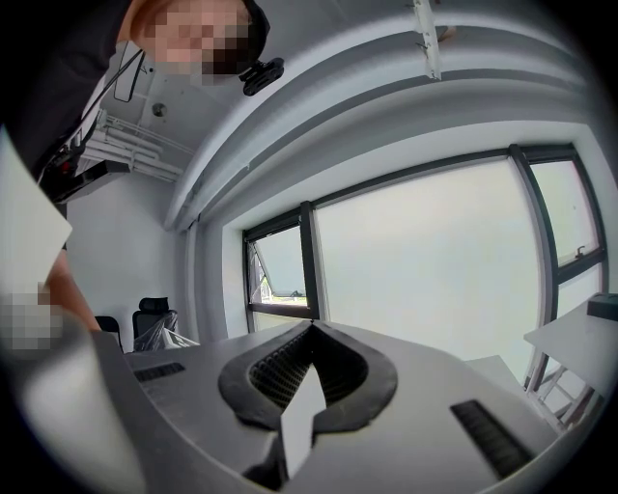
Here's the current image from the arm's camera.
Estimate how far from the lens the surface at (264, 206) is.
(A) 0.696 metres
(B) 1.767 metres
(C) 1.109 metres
(C) 1.109 metres
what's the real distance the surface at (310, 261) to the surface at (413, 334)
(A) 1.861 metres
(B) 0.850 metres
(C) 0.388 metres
(B) 0.850 metres
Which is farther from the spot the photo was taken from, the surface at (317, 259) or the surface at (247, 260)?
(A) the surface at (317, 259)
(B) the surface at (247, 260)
(B) the surface at (247, 260)
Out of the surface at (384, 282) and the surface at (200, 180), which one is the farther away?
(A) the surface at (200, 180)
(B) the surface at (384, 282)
(A) the surface at (200, 180)
